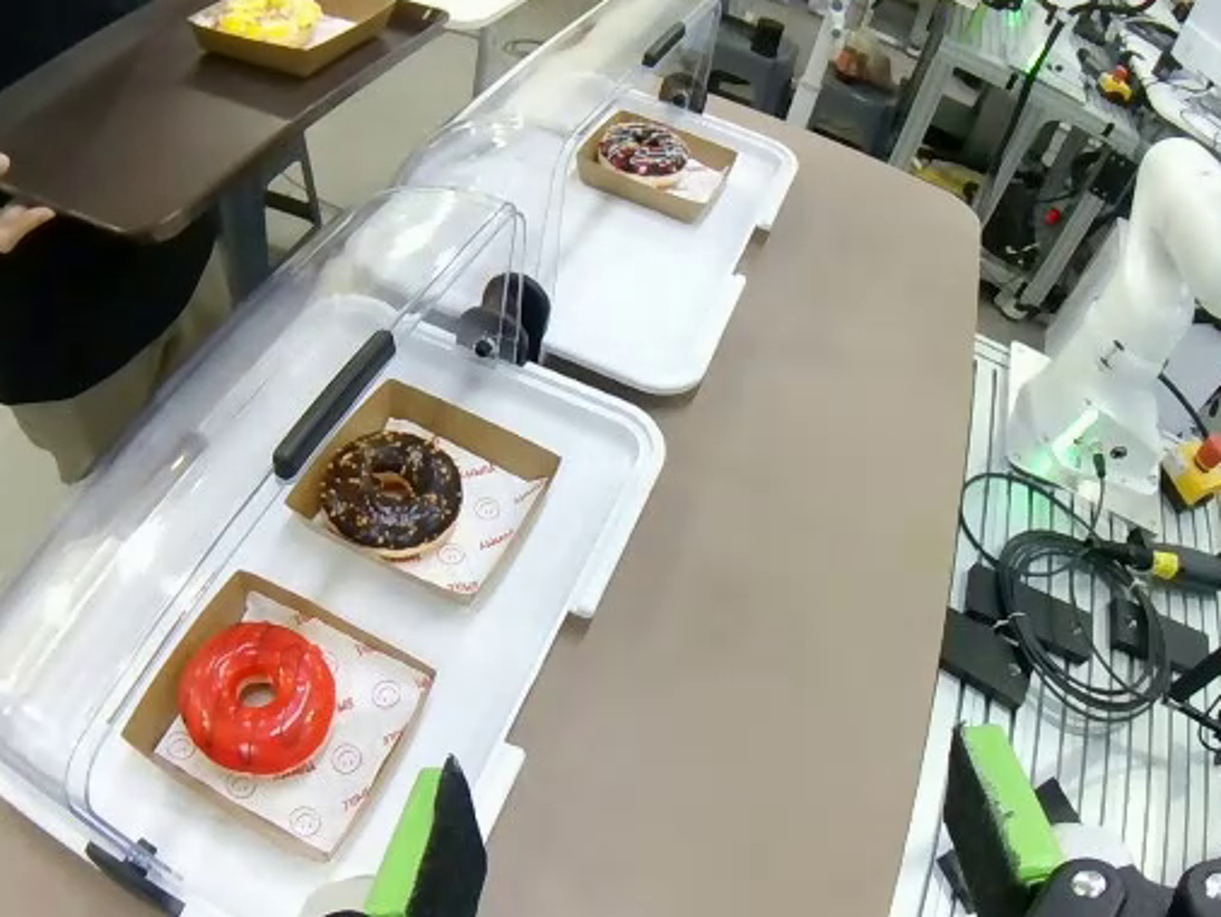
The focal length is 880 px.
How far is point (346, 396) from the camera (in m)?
0.383
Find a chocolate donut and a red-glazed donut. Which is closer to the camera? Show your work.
Chocolate donut: pixel (389, 495), depth ~ 55.5 cm
Red-glazed donut: pixel (261, 742), depth ~ 43.7 cm
Comparison: 43.7 < 55.5
Answer: red-glazed donut
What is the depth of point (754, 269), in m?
0.829
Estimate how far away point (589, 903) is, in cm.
46.4
